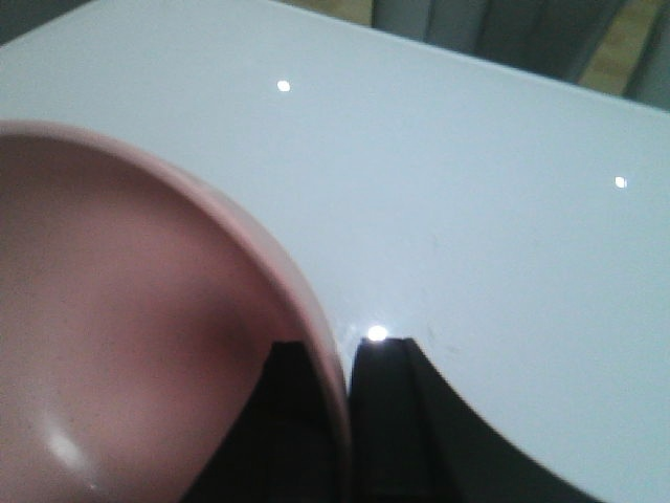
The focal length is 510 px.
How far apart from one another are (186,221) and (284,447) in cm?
7.3

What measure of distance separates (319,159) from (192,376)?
1.269 feet

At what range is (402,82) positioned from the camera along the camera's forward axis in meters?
0.60

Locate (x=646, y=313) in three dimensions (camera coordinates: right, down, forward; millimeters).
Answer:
(241, 57, 400)

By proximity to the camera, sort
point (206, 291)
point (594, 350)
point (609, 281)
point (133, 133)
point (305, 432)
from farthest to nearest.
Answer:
point (133, 133)
point (609, 281)
point (594, 350)
point (206, 291)
point (305, 432)

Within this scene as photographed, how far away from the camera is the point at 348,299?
410mm

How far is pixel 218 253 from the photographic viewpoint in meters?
0.14

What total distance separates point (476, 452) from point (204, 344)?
0.10m

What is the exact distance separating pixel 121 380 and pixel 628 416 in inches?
13.19

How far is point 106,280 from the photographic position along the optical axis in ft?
0.48

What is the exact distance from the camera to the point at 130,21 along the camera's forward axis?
69.8 centimetres

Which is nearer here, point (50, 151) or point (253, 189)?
point (50, 151)

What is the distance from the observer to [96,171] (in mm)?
122

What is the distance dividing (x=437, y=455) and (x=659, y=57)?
3.148 feet

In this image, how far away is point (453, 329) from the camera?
392mm

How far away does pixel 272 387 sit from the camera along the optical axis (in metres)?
0.10

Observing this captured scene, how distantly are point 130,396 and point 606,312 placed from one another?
368mm

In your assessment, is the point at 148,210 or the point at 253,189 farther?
the point at 253,189

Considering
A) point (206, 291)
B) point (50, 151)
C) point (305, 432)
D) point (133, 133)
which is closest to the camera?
point (305, 432)

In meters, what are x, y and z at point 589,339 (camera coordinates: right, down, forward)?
(0.191, 0.074, 0.386)

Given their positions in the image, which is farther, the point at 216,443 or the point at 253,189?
the point at 253,189

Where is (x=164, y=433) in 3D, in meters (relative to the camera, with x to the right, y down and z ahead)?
(-0.048, 0.056, 0.150)

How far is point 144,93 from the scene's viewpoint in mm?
591
